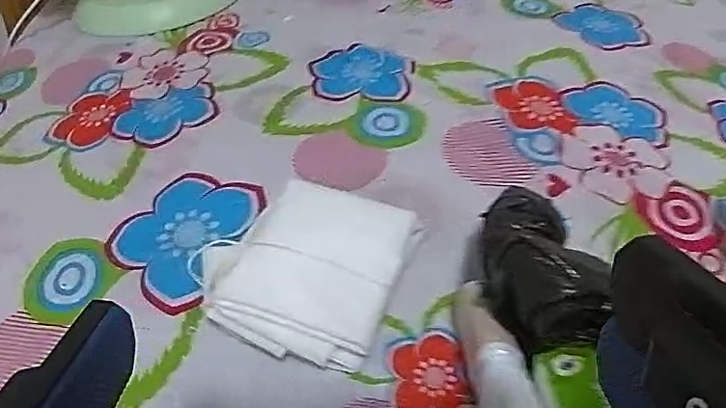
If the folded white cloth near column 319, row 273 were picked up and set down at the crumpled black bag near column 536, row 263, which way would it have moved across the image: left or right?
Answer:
right
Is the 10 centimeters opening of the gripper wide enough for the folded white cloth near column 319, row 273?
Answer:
yes
